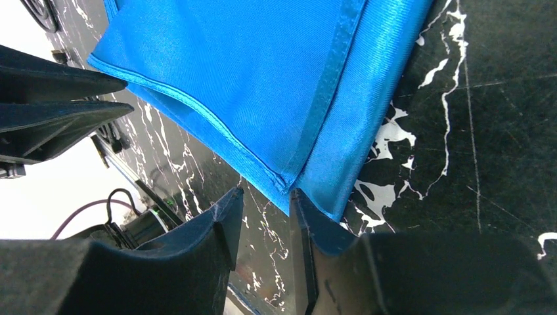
What is the depth value of the napkin @ (263, 79)?
Estimated at 14.5 cm.
What depth would a depth sensor at the camera report for the point at (167, 189)?
Close to 40.3 cm.
Pick the farther one: the point at (27, 81) or the point at (289, 128).
That would be the point at (27, 81).
Give me the depth of the point at (531, 104).
It's roughly 7.9 cm from the lens.
